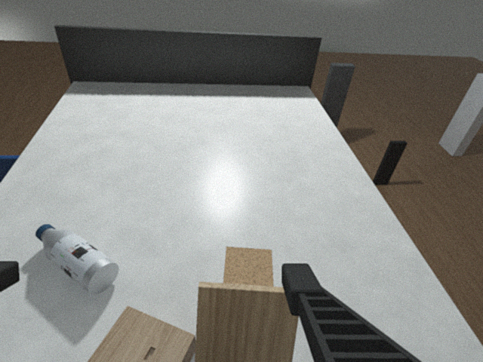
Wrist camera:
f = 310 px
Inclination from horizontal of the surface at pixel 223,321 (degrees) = 65
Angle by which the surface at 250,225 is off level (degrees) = 0
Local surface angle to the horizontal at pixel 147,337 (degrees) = 0
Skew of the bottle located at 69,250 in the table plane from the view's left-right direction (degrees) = 34
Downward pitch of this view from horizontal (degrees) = 40
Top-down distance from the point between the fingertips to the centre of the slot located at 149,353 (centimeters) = 11
